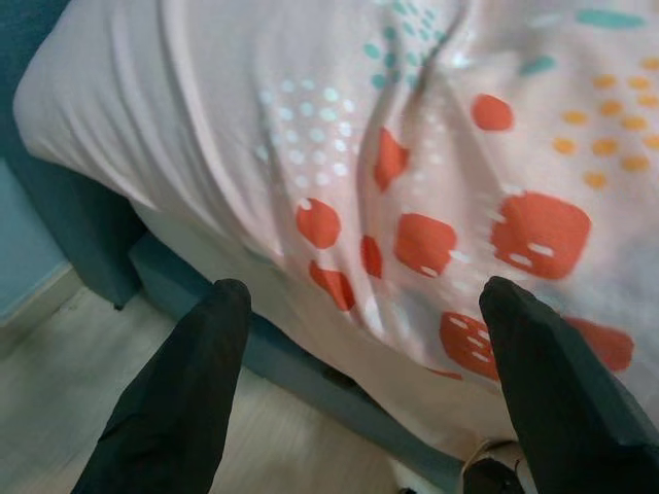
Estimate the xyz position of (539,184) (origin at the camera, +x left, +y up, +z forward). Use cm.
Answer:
(-8.4, 2.5, 17.1)

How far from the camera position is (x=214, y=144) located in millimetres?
228

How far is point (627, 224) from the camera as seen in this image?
0.163m

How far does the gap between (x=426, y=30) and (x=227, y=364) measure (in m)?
0.197

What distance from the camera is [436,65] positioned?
19.9 centimetres

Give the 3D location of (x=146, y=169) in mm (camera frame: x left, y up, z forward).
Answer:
(114, 47, 255)

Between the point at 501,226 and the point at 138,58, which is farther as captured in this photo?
the point at 138,58

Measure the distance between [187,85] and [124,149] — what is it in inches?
2.38

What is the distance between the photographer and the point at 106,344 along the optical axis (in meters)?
0.640

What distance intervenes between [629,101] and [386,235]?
0.114m

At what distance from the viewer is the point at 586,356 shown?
0.073m

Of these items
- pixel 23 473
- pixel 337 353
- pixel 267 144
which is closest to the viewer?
pixel 267 144

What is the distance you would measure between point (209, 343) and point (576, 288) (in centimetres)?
14.9

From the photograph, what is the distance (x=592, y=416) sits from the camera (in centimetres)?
6.5

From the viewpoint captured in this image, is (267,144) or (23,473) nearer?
(267,144)

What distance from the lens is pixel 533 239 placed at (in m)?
0.170

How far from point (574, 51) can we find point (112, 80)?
0.239 m

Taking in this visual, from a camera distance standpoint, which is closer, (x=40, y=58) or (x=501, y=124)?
(x=501, y=124)

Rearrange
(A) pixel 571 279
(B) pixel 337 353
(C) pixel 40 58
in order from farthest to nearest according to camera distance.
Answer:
(B) pixel 337 353 → (C) pixel 40 58 → (A) pixel 571 279

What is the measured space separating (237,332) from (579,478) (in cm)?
6.9

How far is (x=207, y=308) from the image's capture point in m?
0.088

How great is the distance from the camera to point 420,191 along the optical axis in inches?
7.46

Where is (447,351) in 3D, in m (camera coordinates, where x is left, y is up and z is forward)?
(-0.056, -0.052, 0.206)
